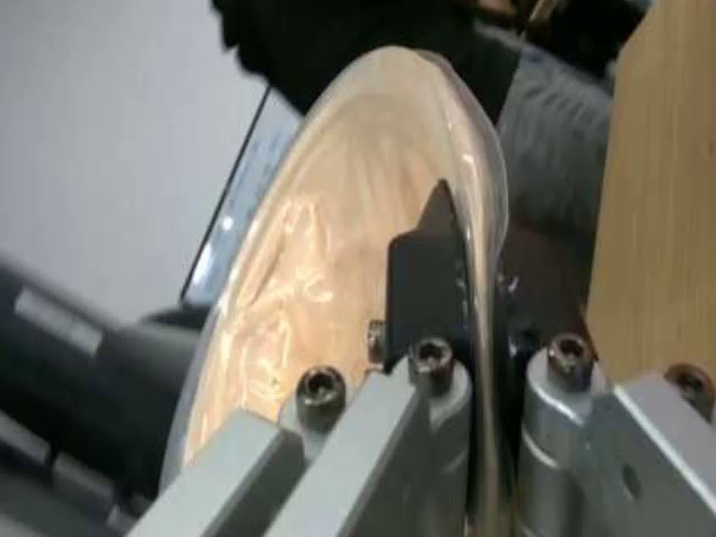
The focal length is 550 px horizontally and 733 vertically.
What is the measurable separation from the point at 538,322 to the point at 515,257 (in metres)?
0.019

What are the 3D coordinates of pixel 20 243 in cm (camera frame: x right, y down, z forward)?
(-146.6, -8.7, 255.3)

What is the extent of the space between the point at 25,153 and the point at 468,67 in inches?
94.38

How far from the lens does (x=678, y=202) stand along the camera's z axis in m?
0.581

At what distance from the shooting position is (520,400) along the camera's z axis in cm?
10.3

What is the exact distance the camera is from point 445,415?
9.4 cm

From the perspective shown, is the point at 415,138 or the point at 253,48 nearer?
the point at 415,138

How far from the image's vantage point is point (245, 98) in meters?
2.849

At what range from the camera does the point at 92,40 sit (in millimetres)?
2827

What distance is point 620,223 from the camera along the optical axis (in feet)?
2.295

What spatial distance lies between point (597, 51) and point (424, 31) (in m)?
0.867

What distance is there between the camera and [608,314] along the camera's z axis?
66.9 centimetres

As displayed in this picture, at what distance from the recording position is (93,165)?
2678 mm

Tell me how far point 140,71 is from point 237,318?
2910 mm

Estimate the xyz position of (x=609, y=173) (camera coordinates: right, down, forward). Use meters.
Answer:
(0.373, -0.105, 0.778)

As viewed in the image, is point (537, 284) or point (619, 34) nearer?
point (537, 284)

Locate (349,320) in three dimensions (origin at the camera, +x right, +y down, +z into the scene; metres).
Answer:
(-0.002, 0.013, 0.183)

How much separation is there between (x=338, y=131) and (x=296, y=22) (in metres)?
0.860

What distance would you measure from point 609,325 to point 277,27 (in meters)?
0.698

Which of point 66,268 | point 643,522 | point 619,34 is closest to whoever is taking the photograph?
point 643,522

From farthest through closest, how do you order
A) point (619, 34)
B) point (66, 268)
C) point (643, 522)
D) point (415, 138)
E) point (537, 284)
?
point (66, 268) → point (619, 34) → point (415, 138) → point (537, 284) → point (643, 522)

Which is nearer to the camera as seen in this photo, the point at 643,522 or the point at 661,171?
the point at 643,522

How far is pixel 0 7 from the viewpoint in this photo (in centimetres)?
281.5
